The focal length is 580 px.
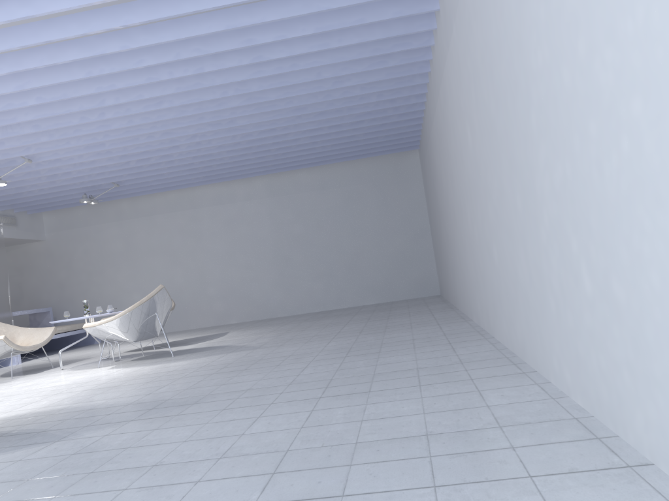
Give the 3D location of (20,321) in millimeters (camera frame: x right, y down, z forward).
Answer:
(-5839, 1331, 10776)

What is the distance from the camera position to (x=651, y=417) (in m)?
1.46

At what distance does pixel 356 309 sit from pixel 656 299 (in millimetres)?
7949

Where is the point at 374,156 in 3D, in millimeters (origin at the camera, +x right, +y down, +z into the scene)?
(699, -1631, 10079)

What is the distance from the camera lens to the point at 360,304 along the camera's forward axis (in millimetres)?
10049

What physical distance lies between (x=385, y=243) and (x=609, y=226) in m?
8.48

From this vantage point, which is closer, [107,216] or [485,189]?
[485,189]

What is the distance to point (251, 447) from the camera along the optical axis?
7.17ft

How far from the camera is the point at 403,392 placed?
9.00ft

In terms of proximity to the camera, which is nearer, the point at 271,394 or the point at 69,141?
the point at 271,394

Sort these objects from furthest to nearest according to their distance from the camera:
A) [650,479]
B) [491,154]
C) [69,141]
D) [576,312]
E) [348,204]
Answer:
[348,204] → [69,141] → [491,154] → [576,312] → [650,479]

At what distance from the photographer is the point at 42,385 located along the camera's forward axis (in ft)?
16.7

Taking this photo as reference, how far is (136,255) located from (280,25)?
7095mm

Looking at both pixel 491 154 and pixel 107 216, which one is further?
pixel 107 216

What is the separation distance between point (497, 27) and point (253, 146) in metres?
5.87

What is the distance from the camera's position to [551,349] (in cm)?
241

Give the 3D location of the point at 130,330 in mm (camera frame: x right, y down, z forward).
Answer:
(-2061, 811, 5869)

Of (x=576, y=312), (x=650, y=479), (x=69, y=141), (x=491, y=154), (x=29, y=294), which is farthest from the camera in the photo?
(x=29, y=294)

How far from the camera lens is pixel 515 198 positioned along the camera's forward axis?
8.81 feet

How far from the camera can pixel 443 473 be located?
5.36 feet

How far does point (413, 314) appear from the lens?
22.6 ft

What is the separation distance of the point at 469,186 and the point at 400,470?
2822mm

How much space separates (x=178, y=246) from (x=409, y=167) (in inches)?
171
